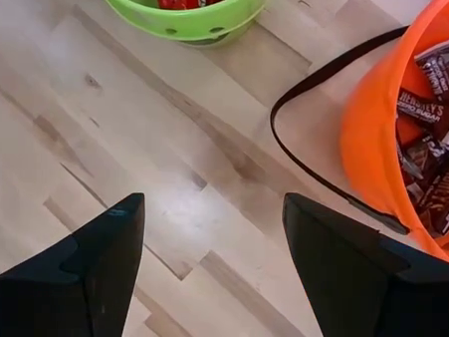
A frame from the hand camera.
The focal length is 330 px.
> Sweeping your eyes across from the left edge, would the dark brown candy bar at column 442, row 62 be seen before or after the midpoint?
after
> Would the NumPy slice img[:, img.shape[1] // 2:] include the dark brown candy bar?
yes
